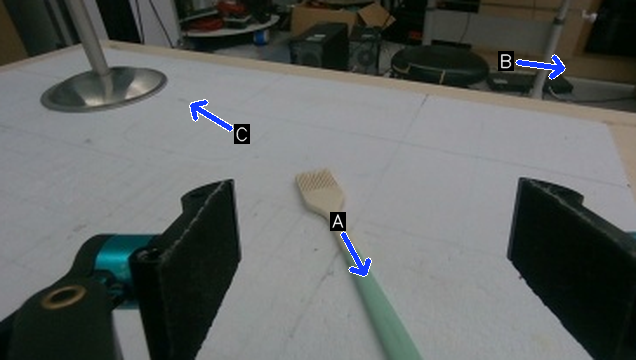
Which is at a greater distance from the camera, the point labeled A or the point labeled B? The point labeled B
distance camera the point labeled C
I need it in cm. 45.9 centimeters
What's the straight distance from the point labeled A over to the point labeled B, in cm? 257.9 centimeters
